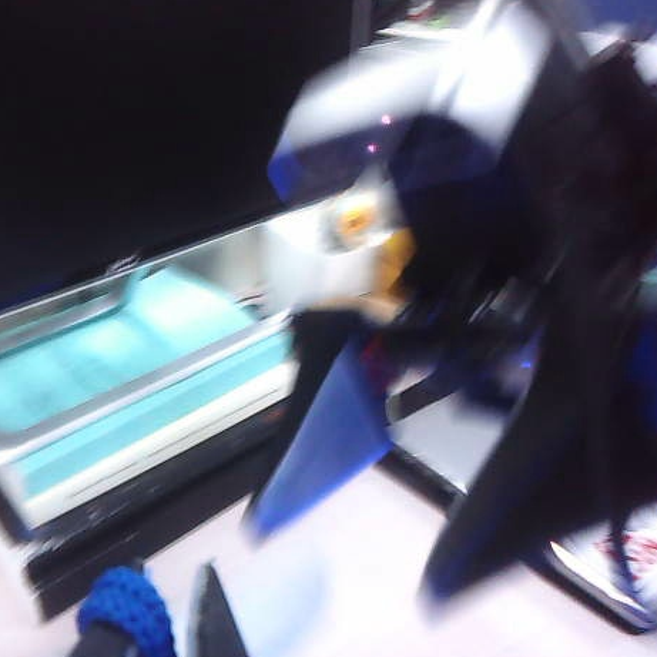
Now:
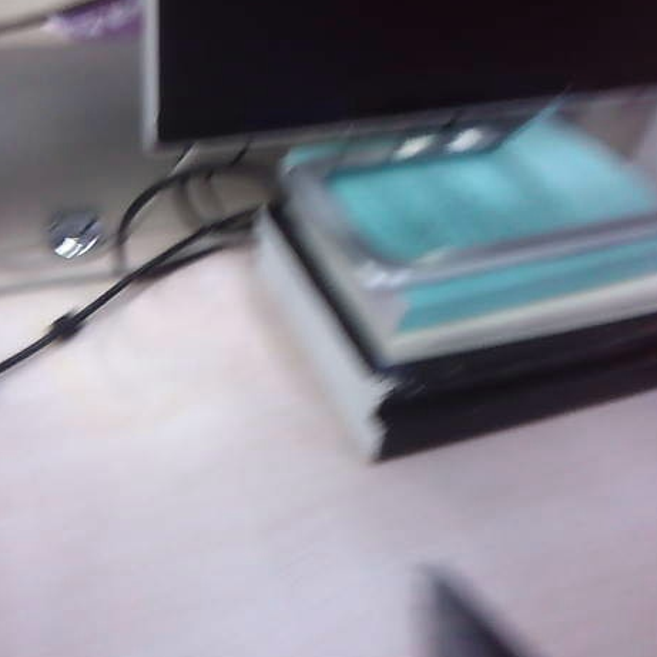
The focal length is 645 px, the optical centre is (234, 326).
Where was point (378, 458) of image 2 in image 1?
[45, 617]
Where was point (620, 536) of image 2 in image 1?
[259, 608]
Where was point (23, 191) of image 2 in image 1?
out of view
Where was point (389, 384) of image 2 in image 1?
[32, 546]
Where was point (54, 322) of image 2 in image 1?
out of view
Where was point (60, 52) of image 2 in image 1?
out of view
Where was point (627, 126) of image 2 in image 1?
[247, 255]
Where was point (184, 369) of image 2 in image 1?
out of view
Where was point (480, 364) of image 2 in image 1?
[118, 498]
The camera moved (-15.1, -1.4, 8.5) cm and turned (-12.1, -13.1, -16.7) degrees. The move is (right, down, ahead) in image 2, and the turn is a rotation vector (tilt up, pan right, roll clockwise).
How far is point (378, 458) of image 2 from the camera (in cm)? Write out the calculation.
Match in image 1: (45, 617)
Lens distortion: small
Corrected for the turn = (45, 617) rotated by (12.1, 13.1, 16.7) degrees = (154, 419)
Parallax in x = 154 - 378 = -224 px
Pixels from centre = 154 - 234 = -80 px
Depth = (focal length · move right - pixels from centre · move ahead) / parallax = (645 · (-15.1) - (-80) · 8.5) / (-224) = (-9739.5 - (-680)) / (-224) = -9059.5 / (-224) = 40.4 cm
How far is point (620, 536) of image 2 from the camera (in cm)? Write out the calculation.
Match in image 1: (259, 608)
Lens distortion: small
Corrected for the turn = (259, 608) rotated by (12.1, 13.1, 16.7) degrees = (342, 479)
Parallax in x = 342 - 620 = -278 px
Pixels from centre = 342 - 234 = 108 px
Depth = (focal length · move right - pixels from centre · move ahead) / parallax = (645 · (-15.1) - 108 · 8.5) / (-278) = (-9739.5 - 918) / (-278) = -10657.5 / (-278) = 38.3 cm
